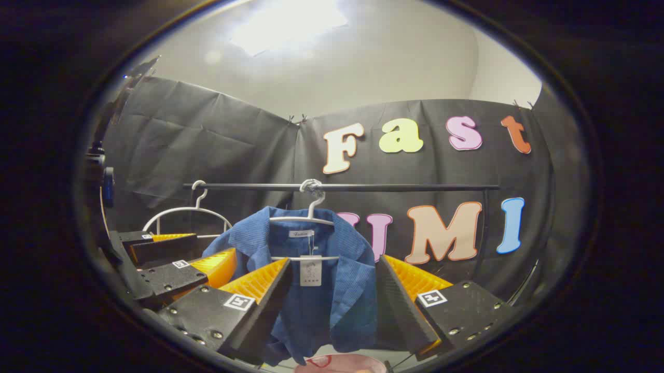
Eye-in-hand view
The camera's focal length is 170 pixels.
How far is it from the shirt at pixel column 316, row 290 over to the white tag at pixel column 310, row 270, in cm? 6.1
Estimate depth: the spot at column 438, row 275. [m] 0.537
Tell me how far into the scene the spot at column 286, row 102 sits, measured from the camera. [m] 1.292
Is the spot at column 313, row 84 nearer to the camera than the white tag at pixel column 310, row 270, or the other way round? white tag at pixel column 310, row 270
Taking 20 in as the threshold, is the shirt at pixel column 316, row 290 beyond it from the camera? no
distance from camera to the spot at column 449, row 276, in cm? 50.4
